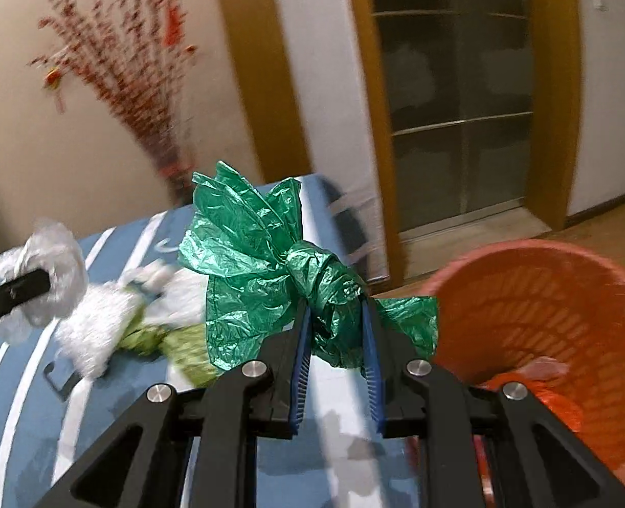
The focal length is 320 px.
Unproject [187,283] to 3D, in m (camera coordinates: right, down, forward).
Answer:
(-0.138, 0.034, 0.330)

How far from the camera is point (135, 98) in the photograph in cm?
48.9

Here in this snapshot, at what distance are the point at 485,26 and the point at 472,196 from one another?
85.6 cm

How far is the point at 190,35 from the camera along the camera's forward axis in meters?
0.668

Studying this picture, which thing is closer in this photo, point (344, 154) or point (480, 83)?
point (344, 154)

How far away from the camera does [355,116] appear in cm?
88.4

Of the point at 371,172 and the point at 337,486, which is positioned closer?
the point at 337,486

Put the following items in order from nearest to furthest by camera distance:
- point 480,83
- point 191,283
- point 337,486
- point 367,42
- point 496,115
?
point 337,486
point 191,283
point 367,42
point 480,83
point 496,115

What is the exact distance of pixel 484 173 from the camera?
137.8 cm

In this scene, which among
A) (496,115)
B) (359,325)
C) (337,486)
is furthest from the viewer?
(496,115)

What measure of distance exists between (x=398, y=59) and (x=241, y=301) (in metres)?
1.242

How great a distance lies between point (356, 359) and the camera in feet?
0.397

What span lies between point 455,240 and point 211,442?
5.133 feet

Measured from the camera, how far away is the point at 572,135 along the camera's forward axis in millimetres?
968

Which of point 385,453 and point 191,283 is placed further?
point 191,283

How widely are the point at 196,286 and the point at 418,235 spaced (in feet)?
4.485

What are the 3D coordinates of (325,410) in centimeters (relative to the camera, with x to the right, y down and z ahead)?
(0.7, 11.1, 20.6)

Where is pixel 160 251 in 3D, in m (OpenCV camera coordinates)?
(-0.226, 0.000, 0.434)

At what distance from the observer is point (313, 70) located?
31.15 inches

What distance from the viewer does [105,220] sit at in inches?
37.95

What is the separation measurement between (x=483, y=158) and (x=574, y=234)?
0.663 metres

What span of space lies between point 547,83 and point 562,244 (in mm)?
1314

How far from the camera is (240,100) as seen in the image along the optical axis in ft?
2.672
